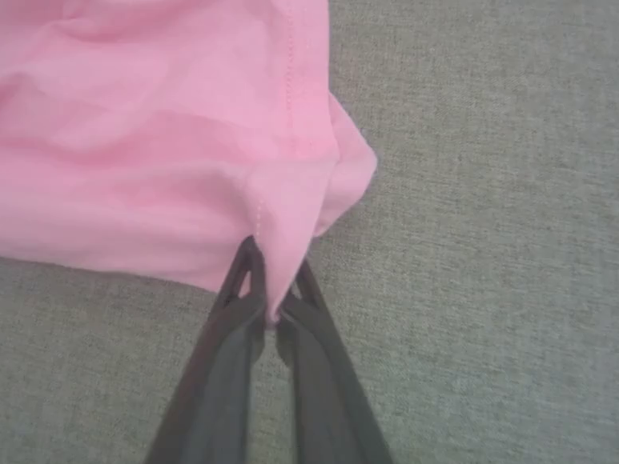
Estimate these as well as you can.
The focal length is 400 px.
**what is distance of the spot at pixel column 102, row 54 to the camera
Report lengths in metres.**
0.144 m.

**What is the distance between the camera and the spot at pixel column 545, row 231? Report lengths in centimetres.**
14.8 cm.

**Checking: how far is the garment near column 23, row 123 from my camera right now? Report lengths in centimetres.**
13.4 cm.

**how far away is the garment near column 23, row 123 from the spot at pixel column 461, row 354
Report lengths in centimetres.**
17.5 cm.

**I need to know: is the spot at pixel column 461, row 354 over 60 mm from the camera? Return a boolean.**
True

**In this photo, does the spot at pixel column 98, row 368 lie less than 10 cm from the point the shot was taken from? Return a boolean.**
False

